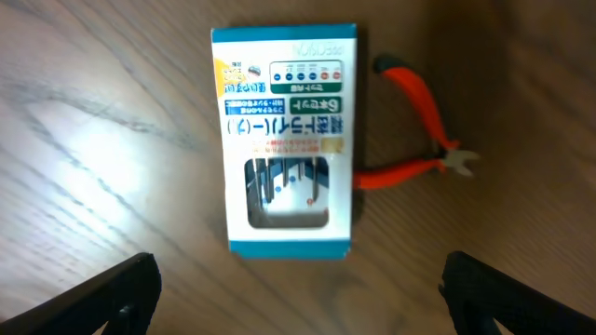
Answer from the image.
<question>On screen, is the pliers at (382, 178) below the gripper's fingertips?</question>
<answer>No.</answer>
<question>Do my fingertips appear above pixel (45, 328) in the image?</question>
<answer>Yes.</answer>
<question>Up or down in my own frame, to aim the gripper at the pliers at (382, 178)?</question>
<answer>Down.</answer>
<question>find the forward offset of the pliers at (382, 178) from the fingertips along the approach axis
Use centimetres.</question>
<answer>Roughly 11 centimetres.</answer>
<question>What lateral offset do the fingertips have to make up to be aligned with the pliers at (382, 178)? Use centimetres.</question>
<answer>Right 6 centimetres.</answer>
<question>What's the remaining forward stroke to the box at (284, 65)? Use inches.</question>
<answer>Roughly 4 inches.</answer>
